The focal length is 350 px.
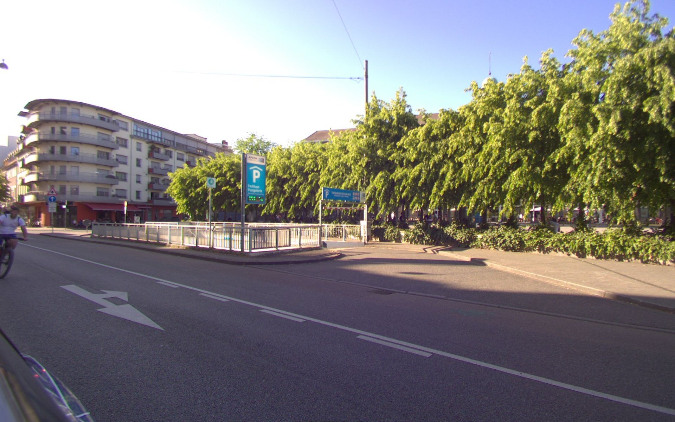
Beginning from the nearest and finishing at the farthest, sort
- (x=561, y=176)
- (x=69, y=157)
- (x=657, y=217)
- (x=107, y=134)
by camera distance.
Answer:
(x=657, y=217), (x=561, y=176), (x=69, y=157), (x=107, y=134)

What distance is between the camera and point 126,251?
55.0ft

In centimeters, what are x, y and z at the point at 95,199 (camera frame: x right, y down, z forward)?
(-3580, -156, 5307)

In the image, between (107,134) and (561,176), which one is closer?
(561,176)

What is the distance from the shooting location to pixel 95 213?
54.6 meters

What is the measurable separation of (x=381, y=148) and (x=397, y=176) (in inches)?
124

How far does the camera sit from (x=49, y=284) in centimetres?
792

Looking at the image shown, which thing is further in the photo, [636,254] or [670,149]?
[636,254]

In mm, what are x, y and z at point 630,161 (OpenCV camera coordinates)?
(9020, -1403, 10593)

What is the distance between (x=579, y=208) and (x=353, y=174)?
441 inches

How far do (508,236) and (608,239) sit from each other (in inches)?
130

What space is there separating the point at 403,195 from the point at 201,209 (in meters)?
24.4

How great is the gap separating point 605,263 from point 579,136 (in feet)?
12.7

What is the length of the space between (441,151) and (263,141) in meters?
41.5

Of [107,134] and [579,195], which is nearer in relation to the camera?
[579,195]

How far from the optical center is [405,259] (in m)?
13.2

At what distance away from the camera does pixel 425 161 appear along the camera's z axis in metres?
17.0

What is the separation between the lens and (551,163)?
40.7 feet

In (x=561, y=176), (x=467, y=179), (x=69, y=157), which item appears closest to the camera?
(x=561, y=176)

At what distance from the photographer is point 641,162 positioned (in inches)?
396

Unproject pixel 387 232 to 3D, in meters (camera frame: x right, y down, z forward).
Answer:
(3.21, 1.30, 20.30)

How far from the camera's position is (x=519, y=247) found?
14140 mm

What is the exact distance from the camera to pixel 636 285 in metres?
7.66
